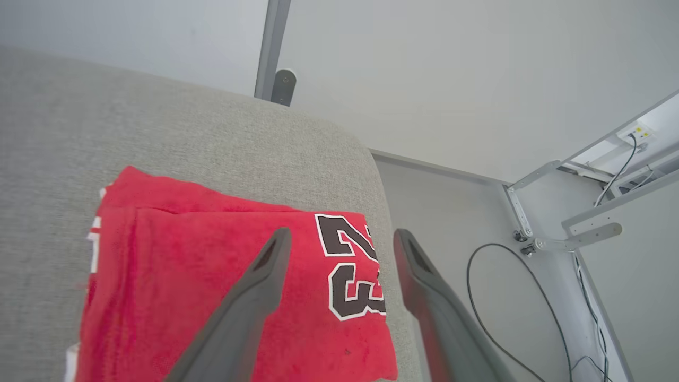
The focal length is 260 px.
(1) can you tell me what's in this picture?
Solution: a folded red garment with the number 23 on it lies on a grey surface, with two dark gripper fingers in front and a black cable and some metal framing off to the right.
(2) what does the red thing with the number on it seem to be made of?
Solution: soft fabric
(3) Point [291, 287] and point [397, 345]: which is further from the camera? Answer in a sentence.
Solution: Point [397, 345] is deeper.
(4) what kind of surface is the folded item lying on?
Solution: a grey, fabric-like surface with a rounded corner
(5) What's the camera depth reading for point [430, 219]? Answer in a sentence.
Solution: Its depth is about 976 mm.
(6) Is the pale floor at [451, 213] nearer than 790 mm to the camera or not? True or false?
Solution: False
